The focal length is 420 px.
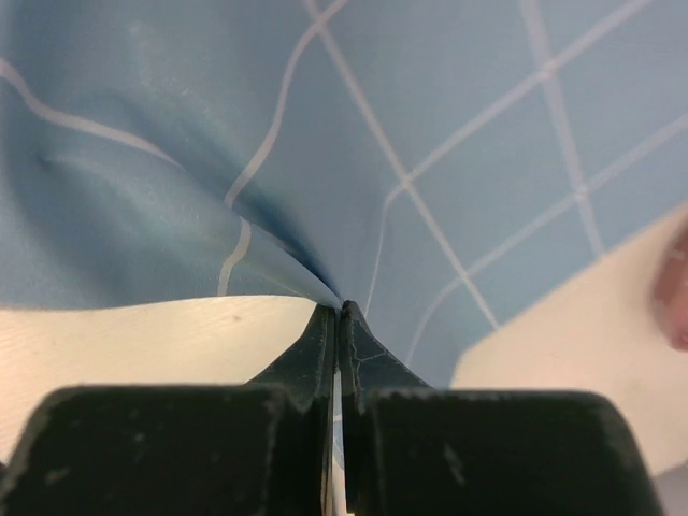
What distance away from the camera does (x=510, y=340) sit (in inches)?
11.98

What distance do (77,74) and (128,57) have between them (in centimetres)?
1.9

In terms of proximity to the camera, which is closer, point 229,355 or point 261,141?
point 261,141

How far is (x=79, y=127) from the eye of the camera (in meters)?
0.16

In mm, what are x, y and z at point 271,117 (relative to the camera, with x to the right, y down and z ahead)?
(-30, -59, 173)

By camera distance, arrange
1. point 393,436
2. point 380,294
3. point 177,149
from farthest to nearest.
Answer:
1. point 380,294
2. point 177,149
3. point 393,436

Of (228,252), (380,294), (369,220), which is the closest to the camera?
(228,252)

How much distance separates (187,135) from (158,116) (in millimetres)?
12

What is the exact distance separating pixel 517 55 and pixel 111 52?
0.16 metres

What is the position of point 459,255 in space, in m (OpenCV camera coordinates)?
(0.067, -0.002, 0.245)

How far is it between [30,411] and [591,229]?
337mm

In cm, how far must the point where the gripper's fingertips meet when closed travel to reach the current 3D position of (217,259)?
7.4

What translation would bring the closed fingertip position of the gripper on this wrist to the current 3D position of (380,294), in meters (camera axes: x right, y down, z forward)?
(0.023, 0.003, 0.094)

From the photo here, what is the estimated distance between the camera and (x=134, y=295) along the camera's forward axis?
195mm

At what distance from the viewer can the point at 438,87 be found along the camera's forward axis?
0.18 metres

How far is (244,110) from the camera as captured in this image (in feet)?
0.55

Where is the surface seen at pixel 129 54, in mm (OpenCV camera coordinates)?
(-76, -73, 148)

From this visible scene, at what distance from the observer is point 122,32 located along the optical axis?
14.3 centimetres

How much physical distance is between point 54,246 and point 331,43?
0.14 m

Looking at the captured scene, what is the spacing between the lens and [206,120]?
0.17 meters

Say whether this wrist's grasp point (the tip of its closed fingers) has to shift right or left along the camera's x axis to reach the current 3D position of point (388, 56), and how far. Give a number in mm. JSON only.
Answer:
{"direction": "right", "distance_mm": 20}

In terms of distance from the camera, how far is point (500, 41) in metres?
0.18

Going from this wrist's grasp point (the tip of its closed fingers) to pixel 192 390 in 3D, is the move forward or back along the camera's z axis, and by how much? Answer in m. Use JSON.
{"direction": "back", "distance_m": 0.115}

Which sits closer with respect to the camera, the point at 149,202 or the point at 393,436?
the point at 393,436

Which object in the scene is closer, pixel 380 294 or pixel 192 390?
pixel 192 390

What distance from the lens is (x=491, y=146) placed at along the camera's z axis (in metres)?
0.21

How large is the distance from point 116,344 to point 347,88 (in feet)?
0.54
